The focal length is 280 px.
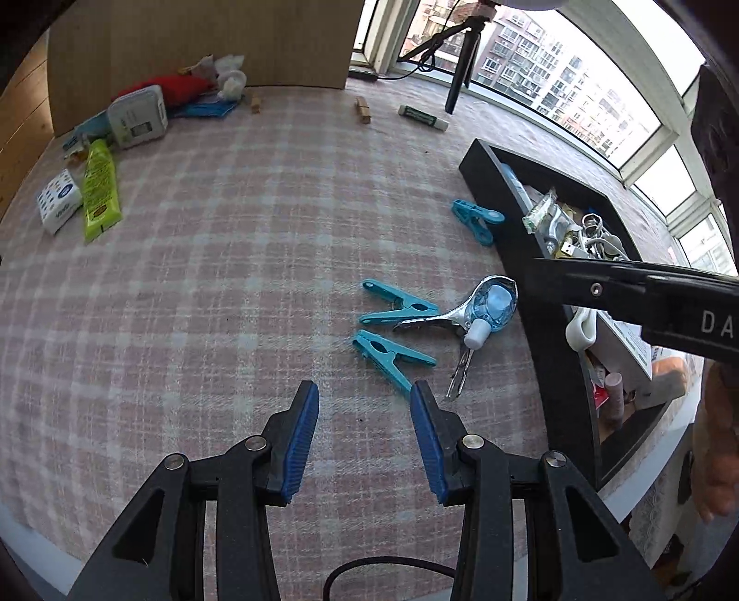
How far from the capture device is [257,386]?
15.6cm

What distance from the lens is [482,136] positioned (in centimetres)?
34.5

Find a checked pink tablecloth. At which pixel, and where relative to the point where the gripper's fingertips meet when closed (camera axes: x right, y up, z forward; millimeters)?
(221,258), offset (-101, 74, 50)

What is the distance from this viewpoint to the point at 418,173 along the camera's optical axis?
0.859ft

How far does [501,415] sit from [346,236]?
0.587 ft

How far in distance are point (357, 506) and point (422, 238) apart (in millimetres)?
204

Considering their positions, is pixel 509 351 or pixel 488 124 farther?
pixel 488 124

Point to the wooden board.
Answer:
(199, 41)

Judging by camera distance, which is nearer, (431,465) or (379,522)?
(431,465)

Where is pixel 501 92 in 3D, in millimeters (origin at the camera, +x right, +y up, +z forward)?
(303, 493, 434)

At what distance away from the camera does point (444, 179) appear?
0.882 feet

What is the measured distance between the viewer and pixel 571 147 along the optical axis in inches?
19.78

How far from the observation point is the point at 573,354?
6.57 inches

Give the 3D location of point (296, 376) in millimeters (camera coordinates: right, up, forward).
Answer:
(-41, -37, 164)

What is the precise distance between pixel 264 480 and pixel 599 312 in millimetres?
262

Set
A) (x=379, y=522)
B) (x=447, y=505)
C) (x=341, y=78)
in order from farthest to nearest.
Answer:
(x=341, y=78) → (x=379, y=522) → (x=447, y=505)

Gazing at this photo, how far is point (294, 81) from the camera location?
28.9 centimetres

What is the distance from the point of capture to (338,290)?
0.629 feet

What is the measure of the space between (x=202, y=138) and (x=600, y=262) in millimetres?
344
